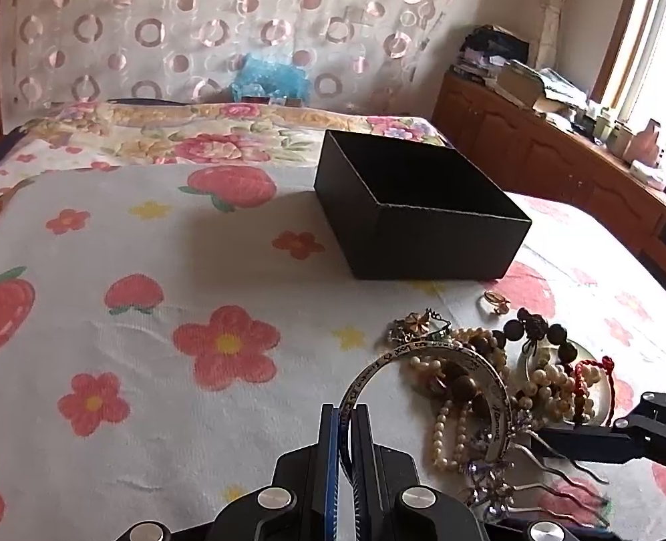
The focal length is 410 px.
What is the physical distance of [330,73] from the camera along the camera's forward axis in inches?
79.10

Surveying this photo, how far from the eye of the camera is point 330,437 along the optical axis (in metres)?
0.100

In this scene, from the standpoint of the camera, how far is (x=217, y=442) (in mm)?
159

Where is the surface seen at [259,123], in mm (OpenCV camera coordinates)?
(-240, -483, 1273)

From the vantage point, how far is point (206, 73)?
1845 millimetres

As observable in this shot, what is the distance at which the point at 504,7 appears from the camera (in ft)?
6.309

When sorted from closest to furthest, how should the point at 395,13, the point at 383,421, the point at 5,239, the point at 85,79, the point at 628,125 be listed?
the point at 383,421
the point at 5,239
the point at 628,125
the point at 85,79
the point at 395,13

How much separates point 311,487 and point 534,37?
2459mm

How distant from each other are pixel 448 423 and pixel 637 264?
0.418 m

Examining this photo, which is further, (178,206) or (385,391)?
(178,206)

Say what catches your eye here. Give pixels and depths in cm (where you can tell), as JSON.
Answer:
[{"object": "wooden cabinet", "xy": [613, 175], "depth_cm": 122.9}, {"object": "silver cuff bangle", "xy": [439, 372]}, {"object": "open black box", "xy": [413, 208], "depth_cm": 24.0}]

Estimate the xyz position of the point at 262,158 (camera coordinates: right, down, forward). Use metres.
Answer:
(-0.192, -0.309, 1.092)

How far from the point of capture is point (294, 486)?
3.21 inches

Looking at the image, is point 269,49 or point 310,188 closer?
point 310,188

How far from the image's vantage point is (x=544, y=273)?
0.335m

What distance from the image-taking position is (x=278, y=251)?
277mm

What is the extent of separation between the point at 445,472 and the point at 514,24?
8.570 feet

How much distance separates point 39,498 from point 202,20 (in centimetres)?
209.2
